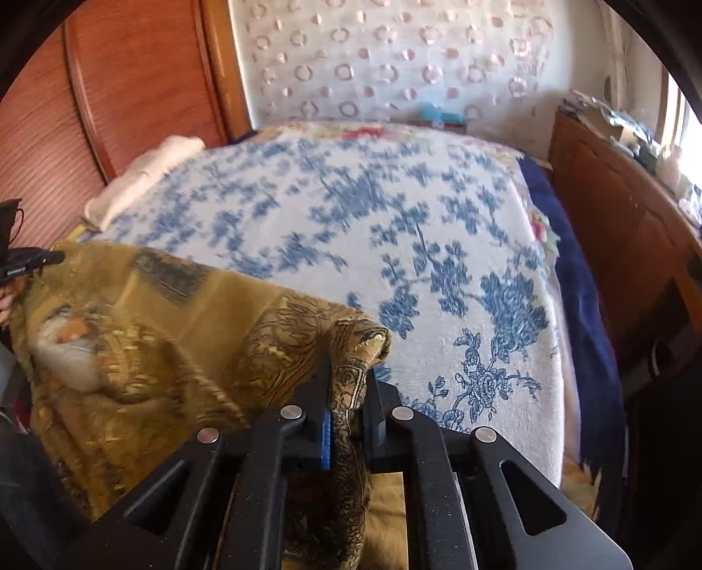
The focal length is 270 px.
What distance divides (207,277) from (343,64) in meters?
2.011

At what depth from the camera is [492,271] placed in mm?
167

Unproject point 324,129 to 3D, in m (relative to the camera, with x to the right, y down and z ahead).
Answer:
(-0.094, -0.802, 1.178)

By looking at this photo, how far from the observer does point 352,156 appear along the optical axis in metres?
0.315

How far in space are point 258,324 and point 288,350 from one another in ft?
0.086

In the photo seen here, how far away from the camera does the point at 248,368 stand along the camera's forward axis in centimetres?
13.0

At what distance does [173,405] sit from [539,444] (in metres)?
0.192

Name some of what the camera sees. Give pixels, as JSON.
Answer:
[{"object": "wooden cabinet", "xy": [623, 219]}, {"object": "cloth", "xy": [145, 333]}]

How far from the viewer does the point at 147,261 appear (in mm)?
196

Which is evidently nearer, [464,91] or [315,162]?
[315,162]

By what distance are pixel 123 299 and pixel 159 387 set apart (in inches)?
4.42

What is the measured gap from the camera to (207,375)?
0.130m

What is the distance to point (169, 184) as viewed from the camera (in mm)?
351

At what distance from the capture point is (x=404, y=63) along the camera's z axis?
1.306 meters

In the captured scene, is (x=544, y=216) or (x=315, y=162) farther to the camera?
(x=544, y=216)

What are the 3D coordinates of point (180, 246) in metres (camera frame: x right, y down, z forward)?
(-0.161, -0.044, 0.231)

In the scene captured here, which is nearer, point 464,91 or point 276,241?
point 276,241

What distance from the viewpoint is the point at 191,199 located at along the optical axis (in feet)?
0.974
